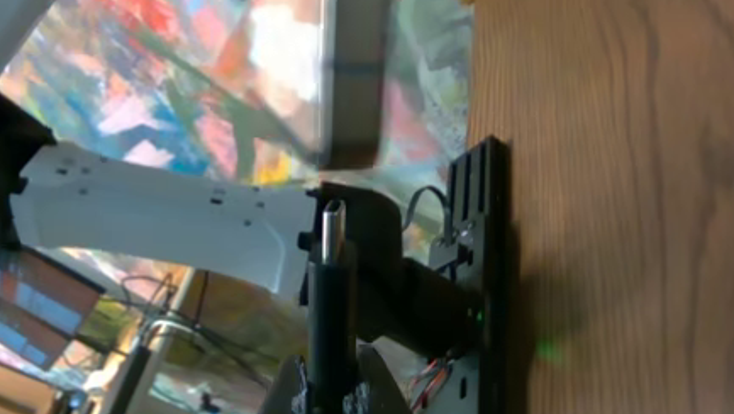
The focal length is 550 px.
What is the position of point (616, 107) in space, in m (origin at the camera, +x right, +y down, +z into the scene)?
(0.195, -0.078, 0.451)

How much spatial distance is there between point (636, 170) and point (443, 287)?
157mm

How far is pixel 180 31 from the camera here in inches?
38.15

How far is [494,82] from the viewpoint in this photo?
2.101ft

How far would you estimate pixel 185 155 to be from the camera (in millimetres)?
1218

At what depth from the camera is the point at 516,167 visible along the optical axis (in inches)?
20.67

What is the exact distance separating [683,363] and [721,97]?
177mm

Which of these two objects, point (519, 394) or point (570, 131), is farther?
point (570, 131)

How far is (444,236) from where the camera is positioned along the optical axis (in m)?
0.502

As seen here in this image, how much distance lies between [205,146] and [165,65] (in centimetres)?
21.4

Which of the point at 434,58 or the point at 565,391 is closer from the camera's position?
the point at 565,391

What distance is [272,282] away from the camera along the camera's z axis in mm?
368

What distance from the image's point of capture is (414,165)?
1117 millimetres

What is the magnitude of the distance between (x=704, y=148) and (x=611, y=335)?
0.132 metres

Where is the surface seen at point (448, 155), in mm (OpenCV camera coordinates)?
(154, -100, 1081)

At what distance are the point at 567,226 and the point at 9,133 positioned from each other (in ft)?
1.330

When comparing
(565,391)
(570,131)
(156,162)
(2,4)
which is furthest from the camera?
(156,162)

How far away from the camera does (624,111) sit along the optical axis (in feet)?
1.452

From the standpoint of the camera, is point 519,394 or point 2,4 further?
point 519,394

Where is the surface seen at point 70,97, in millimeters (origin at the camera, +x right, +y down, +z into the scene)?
(-650, -240, 1141)

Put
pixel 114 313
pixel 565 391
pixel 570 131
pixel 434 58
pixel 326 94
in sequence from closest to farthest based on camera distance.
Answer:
pixel 326 94 → pixel 565 391 → pixel 570 131 → pixel 434 58 → pixel 114 313

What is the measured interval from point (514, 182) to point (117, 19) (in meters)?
0.816

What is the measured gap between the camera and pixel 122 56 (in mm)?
1034
